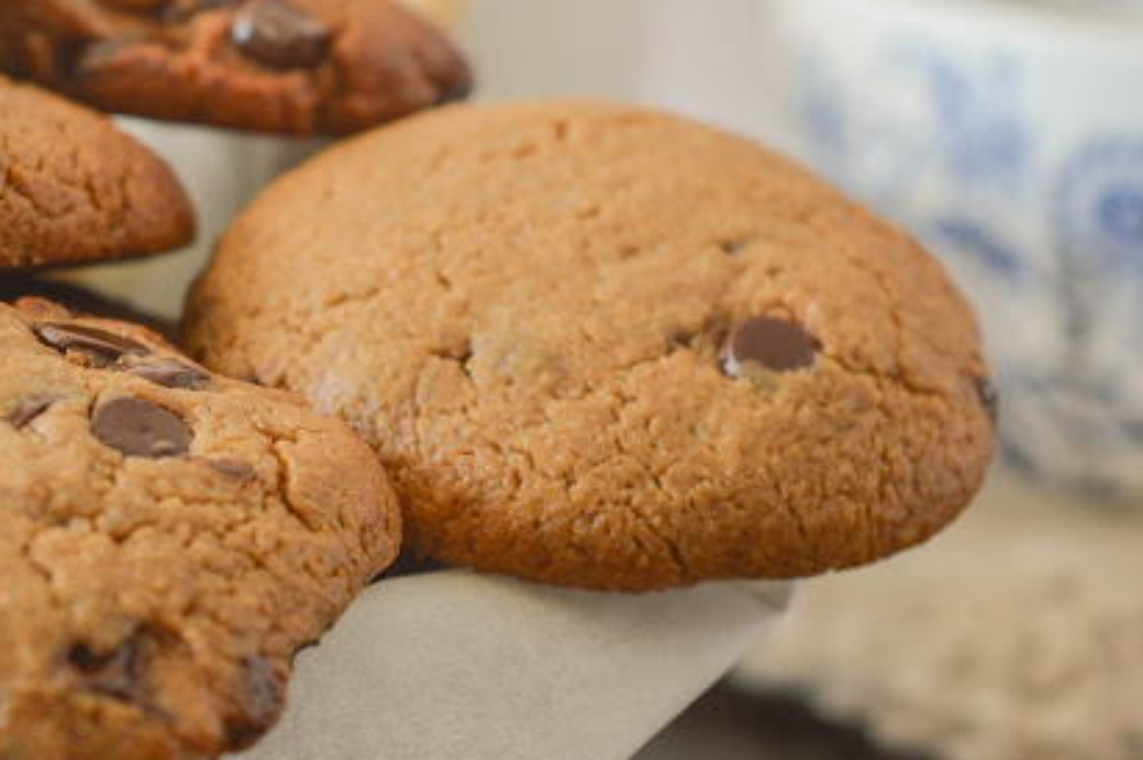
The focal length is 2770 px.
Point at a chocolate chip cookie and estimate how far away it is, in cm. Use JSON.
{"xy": [606, 345], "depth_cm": 27.0}
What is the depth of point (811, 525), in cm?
26.1
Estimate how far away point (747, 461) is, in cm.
26.1
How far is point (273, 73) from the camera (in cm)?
30.2
